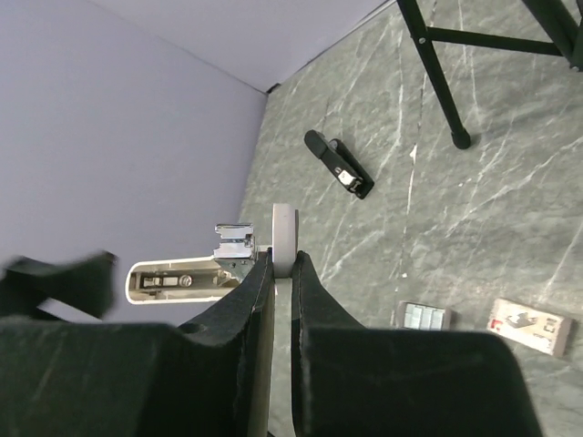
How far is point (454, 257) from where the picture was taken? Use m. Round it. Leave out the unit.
0.38
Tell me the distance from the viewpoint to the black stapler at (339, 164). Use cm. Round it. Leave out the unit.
53
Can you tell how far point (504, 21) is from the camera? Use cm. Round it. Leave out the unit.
41
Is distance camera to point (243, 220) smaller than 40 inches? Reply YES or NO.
YES
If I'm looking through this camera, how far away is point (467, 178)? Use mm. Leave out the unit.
394
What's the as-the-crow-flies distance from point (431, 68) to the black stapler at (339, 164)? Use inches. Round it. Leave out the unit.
9
